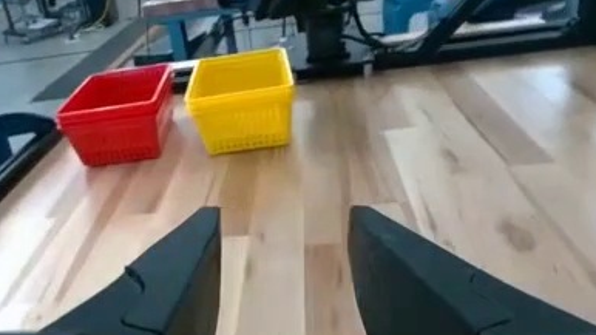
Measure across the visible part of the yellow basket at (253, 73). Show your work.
Real size ≈ 10.9 cm
Opposite edges: (189, 110), (292, 94)
Size in the image = √((292 − 189)² + (110 − 94)²) = 104 px
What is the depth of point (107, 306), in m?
0.063
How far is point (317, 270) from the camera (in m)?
0.361
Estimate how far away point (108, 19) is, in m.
5.008
